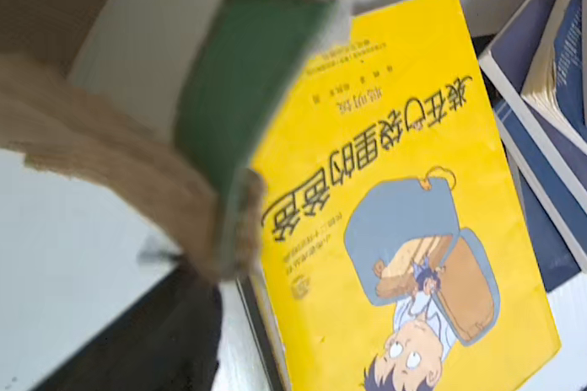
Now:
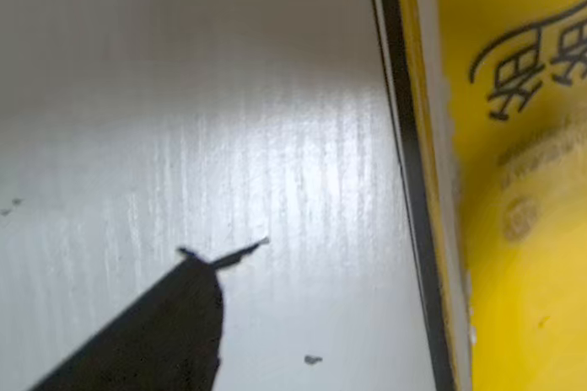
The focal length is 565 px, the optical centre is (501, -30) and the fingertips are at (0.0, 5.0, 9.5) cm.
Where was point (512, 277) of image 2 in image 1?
[301, 318]
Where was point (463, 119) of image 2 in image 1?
[261, 244]
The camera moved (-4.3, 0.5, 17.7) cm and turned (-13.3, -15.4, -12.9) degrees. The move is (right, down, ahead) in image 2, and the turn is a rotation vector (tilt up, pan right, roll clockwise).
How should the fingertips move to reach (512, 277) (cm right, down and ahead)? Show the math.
Match in image 1: (301, 318)
Lens distortion: small, but non-square pixels can throw off triangulation
Depth ≈ 11.9 cm
Right of the camera ≈ 0.2 cm
Down from the camera ≈ 6.1 cm
Offset = (right, down, depth) − fingertips = (0.2, 6.1, 11.9) − (0.0, 5.0, 9.5) = (0.2, 1.1, 2.4) cm
Is that point where the fingertips would close? no
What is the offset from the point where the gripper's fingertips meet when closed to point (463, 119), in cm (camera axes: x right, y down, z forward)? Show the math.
Match in image 1: (261, 244)
Lens distortion: small, but non-square pixels can throw off triangulation
Depth ≈ 10.9 cm
Right of the camera ≈ -0.7 cm
Down from the camera ≈ 2.7 cm
Offset = (right, down, depth) − fingertips = (-0.7, 2.7, 10.9) − (0.0, 5.0, 9.5) = (-0.7, -2.3, 1.4) cm
Is that point where the fingertips would close? no
